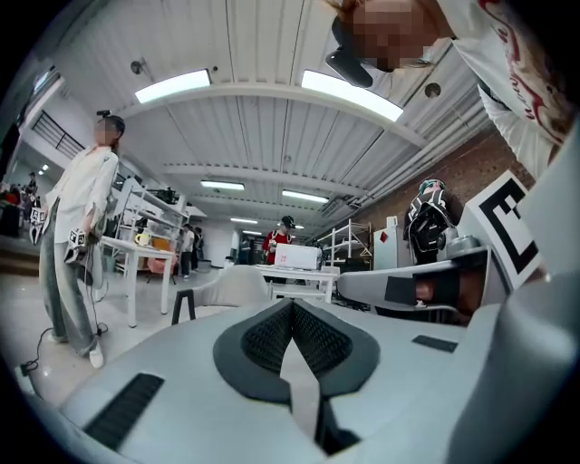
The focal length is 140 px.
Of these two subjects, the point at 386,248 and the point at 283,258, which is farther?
the point at 386,248

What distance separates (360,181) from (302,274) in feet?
9.879

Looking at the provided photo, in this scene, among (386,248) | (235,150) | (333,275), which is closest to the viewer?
(333,275)

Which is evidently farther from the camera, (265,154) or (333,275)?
(265,154)

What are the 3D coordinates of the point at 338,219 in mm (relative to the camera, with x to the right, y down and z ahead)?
(1829, -408, 5064)

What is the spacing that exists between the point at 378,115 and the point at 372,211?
2.413 metres

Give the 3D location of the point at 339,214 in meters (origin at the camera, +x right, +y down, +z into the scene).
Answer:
(1.680, -0.557, 4.551)

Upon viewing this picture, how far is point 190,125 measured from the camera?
1.786m

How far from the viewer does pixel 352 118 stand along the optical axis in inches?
62.79

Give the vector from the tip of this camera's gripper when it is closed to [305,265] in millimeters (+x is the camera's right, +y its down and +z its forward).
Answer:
(155, 324, 1336)

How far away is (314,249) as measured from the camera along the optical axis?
1520 millimetres

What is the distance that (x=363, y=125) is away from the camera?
65.49 inches

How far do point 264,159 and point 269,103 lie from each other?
128.3 cm

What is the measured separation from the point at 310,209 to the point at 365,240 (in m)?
2.590

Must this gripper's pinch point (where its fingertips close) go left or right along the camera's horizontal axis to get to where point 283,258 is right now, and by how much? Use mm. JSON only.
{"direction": "left", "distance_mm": 85}

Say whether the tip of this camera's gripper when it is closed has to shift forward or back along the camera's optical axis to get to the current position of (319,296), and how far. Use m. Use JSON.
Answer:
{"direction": "forward", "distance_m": 1.140}

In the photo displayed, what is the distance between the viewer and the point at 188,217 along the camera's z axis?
3.952 m

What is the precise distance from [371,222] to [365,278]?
371.5 cm

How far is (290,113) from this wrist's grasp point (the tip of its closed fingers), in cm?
240.1

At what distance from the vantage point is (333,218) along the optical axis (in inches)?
197.98

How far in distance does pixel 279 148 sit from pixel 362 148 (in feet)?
5.177

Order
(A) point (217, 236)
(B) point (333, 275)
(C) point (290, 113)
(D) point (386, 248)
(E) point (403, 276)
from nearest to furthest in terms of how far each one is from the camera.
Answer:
(E) point (403, 276) → (B) point (333, 275) → (C) point (290, 113) → (D) point (386, 248) → (A) point (217, 236)

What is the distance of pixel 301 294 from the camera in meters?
1.244

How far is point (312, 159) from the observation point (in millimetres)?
2641

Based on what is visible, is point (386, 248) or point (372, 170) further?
point (372, 170)

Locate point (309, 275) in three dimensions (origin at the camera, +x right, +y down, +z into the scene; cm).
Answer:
(17.0, 40.8, 120.3)

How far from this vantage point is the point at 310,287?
5.250 ft
